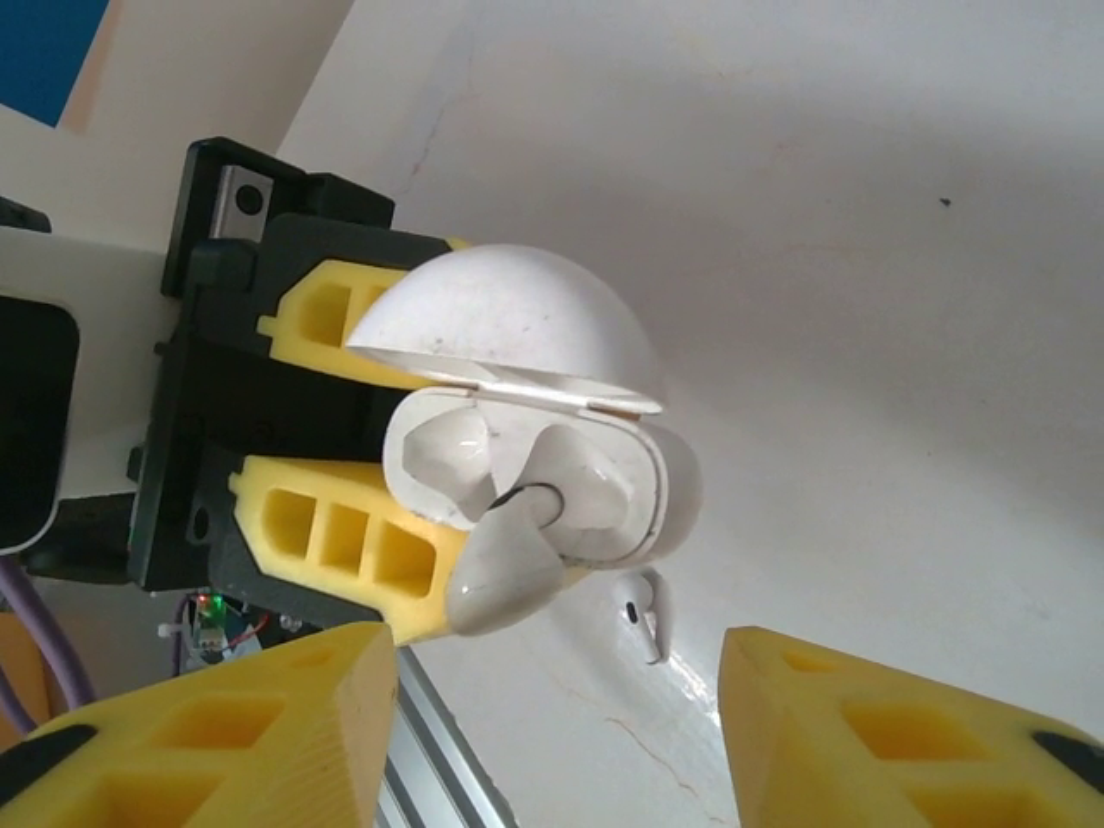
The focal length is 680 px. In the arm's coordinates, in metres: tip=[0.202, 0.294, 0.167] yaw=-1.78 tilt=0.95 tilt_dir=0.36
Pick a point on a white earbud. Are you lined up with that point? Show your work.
White earbud: at (633, 594)
Spot straight below the gripper: (558, 657)
Gap right in the image ≈ -0.076 m, ignoring height (the point only appears right of the landing spot because of the viewpoint)
Gap up in the image ≈ 0.015 m
Image right, in the arm's axes = (cos(yaw), sin(yaw)) = (cos(-1.78), sin(-1.78)) = (-0.208, -0.978)
Image up, in the arm's axes = (-sin(yaw), cos(yaw)) = (0.978, -0.208)
Move = gap right × image right + gap up × image up = -0.076 × (-0.208, -0.978) + 0.015 × (0.978, -0.208) = (0.030, 0.071) m
Goal = tip + move = (0.202, 0.294) + (0.030, 0.071) = (0.232, 0.365) m
Distance to move = √(0.030² + 0.071²) = 0.077 m
Lined up (within 0.02 m)? 0.077 ≥ 0.02, so no
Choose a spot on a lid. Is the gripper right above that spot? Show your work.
Lid: at (511, 319)
Spot straight below the gripper: (558, 657)
Gap right in the image ≈ 0.013 m, ignoring height (the point only appears left of the landing spot because of the viewpoint)
Gap up in the image ≈ 0.039 m
Image right, in the arm's axes = (cos(yaw), sin(yaw)) = (cos(-1.78), sin(-1.78)) = (-0.208, -0.978)
Image up, in the arm's axes = (-sin(yaw), cos(yaw)) = (0.978, -0.208)
Move = gap right × image right + gap up × image up = 0.013 × (-0.208, -0.978) + 0.039 × (0.978, -0.208) = (0.035, -0.021) m
Goal = tip + move = (0.202, 0.294) + (0.035, -0.021) = (0.237, 0.273) m
Distance to move = √(0.035² + (-0.021)²) = 0.041 m
Lined up (within 0.02 m)? 0.041 ≥ 0.02, so no
